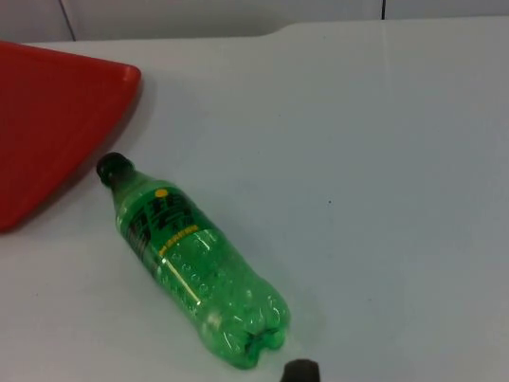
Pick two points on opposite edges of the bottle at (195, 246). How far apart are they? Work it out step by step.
Real size ≈ 6.0 cm
Endpoints: (158, 282), (216, 228)
Size in pixels = √((216 - 158)² + (282 - 228)²) = 79 px
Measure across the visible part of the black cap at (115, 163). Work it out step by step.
Real size ≈ 2.9 cm
Endpoints: (99, 175), (125, 157)
Size in pixels = √((125 - 99)² + (175 - 157)²) = 32 px
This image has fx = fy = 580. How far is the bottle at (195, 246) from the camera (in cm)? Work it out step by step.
Distance from the camera = focal length · real size / size in pixels = 580 · 6.0 / 79 = 44.1 cm
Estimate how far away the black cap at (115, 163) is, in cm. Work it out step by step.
Distance from the camera = focal length · real size / size in pixels = 580 · 2.9 / 32 = 52.6 cm
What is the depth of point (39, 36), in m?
0.750
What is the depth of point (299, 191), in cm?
54.2
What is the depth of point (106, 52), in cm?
70.1
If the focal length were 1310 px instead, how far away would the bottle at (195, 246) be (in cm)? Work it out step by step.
Distance from the camera = focal length · real size / size in pixels = 1310 · 6.0 / 79 = 99.5 cm
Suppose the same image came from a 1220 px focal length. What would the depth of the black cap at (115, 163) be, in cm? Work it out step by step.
Distance from the camera = focal length · real size / size in pixels = 1220 · 2.9 / 32 = 110.6 cm
